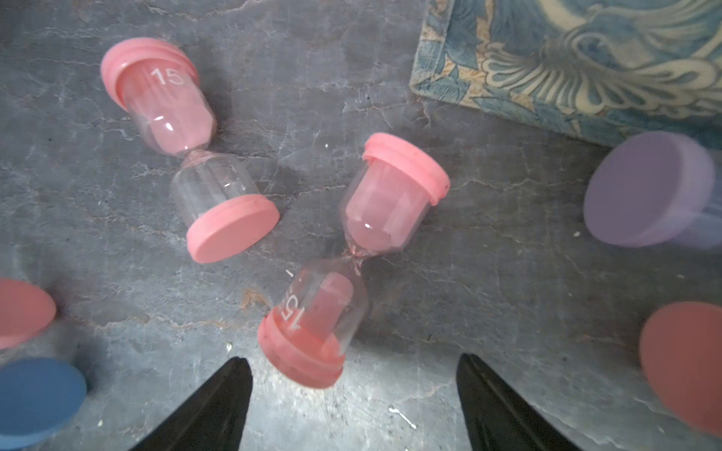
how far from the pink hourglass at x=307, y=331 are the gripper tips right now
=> 2.6 cm
